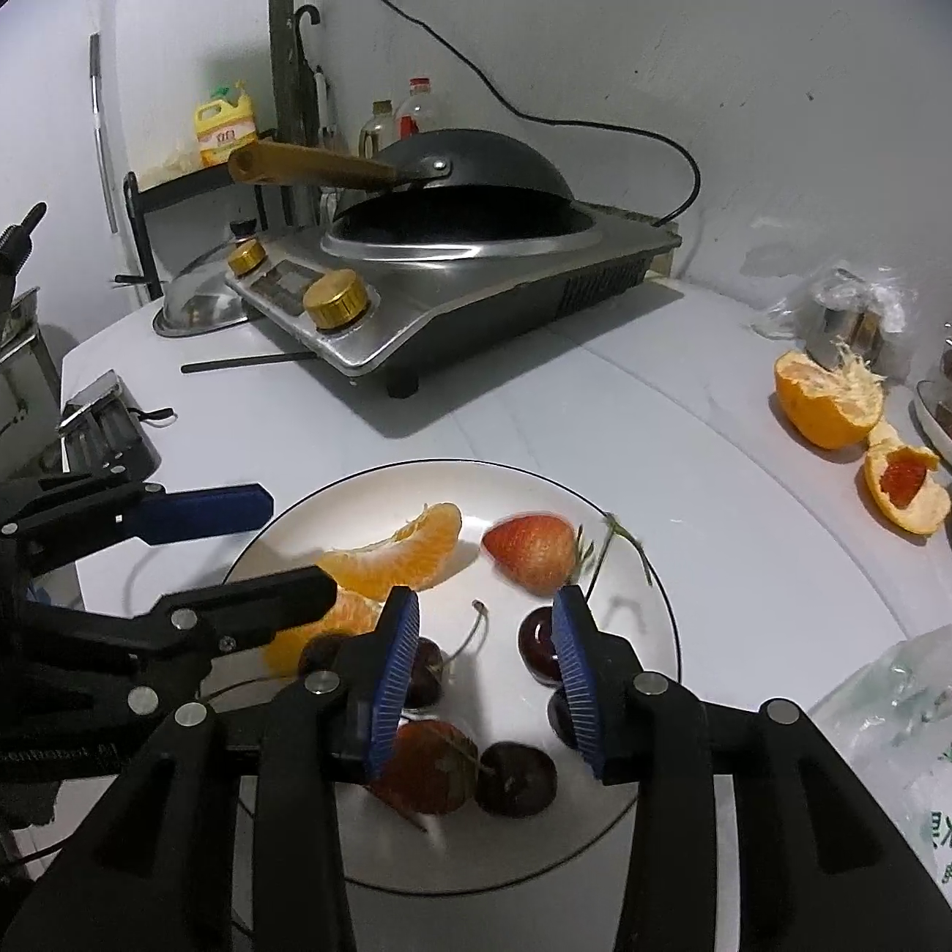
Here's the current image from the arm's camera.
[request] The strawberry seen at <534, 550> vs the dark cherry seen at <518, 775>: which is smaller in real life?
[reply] the dark cherry
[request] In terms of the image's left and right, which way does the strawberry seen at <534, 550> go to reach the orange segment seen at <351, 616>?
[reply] left
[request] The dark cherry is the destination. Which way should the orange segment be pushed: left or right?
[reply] right
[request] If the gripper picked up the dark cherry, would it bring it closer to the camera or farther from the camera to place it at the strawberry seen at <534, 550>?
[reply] farther
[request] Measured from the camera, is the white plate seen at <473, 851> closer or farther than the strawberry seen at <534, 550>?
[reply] closer
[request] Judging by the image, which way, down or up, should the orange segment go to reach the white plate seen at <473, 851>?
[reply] down
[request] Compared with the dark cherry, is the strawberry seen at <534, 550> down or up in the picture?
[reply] up
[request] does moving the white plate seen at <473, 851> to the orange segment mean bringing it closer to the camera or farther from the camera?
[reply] farther
